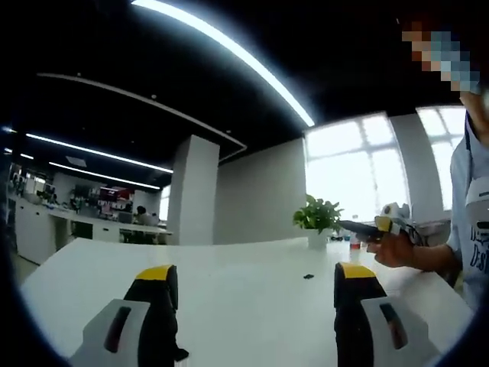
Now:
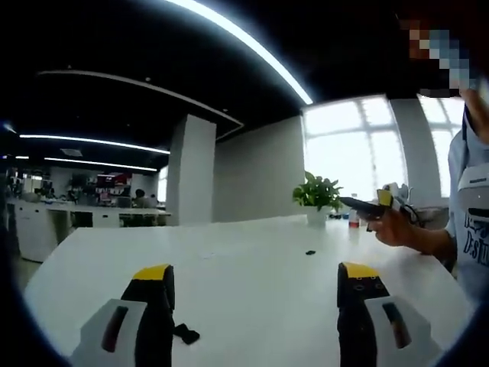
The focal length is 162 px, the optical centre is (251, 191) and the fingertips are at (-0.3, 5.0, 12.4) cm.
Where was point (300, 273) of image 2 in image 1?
[298, 295]
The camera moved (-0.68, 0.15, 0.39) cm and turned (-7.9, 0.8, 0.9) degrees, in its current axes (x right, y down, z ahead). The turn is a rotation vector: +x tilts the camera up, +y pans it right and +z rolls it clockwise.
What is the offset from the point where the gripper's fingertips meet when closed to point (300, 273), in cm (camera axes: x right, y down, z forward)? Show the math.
Match in image 1: (298, 295)
Lens distortion: too large to triangulate
Estimated depth ≈ 30.0 cm
Right of the camera ≈ 10.4 cm
Down from the camera ≈ 17.3 cm
From the fingertips = (right, down, depth) - fingertips = (10.4, 17.3, 30.0) - (-0.3, 5.0, 12.4) = (10.7, 12.3, 17.6) cm
Between the fingers? no
